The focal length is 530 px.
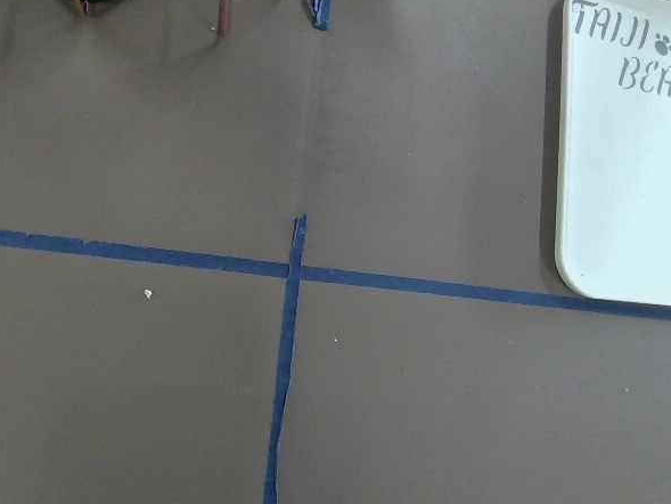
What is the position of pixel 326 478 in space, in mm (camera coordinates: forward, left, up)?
(355, 6, -152)

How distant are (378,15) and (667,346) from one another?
0.353 m

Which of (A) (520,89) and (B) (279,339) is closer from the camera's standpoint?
(B) (279,339)

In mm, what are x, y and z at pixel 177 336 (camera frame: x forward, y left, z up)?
(337, 101, -54)

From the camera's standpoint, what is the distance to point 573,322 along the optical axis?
418 millimetres

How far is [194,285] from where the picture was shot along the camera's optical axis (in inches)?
13.50

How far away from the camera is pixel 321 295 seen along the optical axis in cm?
36.5

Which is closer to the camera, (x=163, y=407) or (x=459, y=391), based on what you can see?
(x=163, y=407)

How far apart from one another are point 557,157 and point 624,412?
0.209 meters

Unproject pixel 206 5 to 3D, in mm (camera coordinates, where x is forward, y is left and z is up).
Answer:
(361, 88, 169)

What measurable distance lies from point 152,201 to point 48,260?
0.071 meters

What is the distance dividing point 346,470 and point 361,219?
172mm

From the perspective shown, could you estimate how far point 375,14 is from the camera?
1.294ft

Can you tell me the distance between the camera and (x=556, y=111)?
0.430 m

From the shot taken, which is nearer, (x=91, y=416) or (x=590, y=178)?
(x=91, y=416)

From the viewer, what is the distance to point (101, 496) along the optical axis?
0.318 metres

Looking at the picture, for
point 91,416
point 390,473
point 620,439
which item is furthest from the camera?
point 620,439

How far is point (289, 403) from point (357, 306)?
8.0cm

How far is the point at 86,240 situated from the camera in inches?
12.91

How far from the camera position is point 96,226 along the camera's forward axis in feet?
1.082

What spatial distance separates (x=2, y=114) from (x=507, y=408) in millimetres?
395

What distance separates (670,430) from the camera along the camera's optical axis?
1.424ft

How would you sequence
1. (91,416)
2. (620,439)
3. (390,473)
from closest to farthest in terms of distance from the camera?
(91,416) < (390,473) < (620,439)
